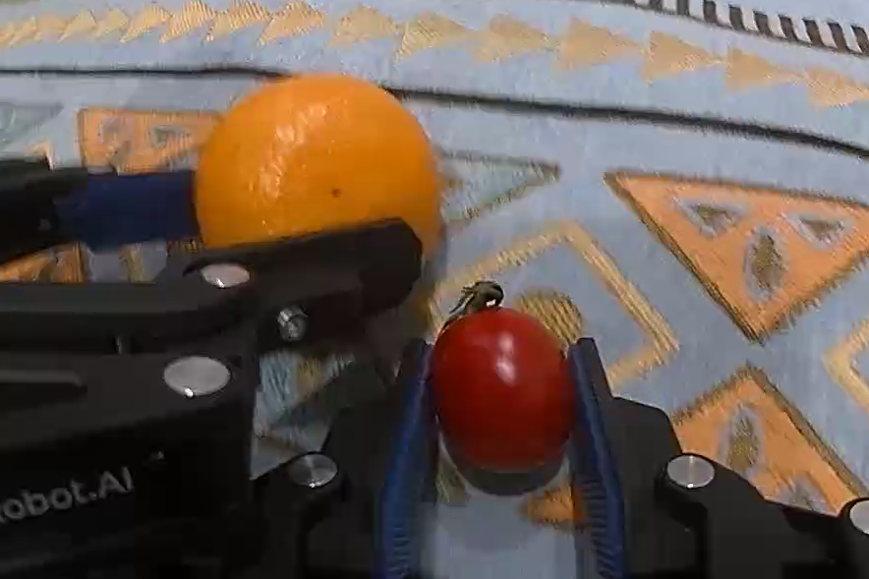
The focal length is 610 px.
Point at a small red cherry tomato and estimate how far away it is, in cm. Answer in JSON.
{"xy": [502, 395], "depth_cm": 10.4}
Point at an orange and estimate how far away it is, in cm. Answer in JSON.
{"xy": [316, 159], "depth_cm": 11.6}
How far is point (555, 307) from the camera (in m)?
0.141
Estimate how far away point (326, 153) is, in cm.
11.7
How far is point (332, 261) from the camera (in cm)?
11.1
